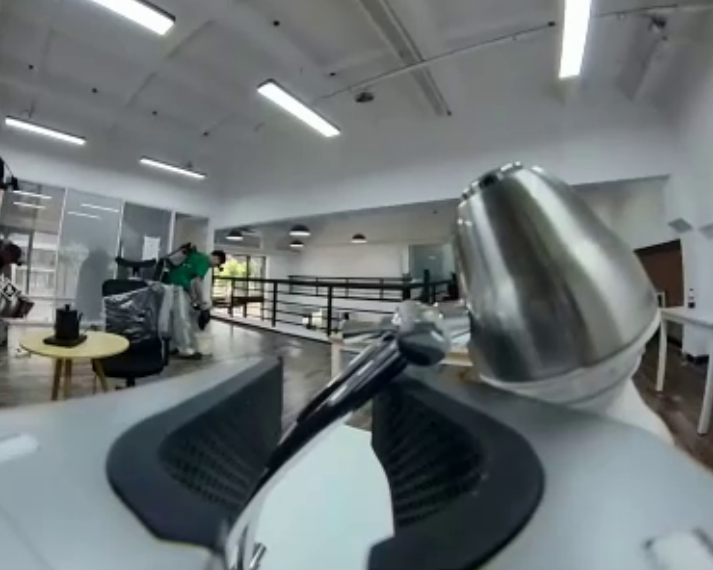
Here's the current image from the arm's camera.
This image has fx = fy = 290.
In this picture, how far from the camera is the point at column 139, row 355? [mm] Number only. 1922
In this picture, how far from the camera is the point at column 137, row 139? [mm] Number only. 4310
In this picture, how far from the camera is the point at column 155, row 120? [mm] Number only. 3814
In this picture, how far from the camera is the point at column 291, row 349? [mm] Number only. 4242
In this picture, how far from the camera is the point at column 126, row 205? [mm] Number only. 4461
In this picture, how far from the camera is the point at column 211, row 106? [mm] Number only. 3583
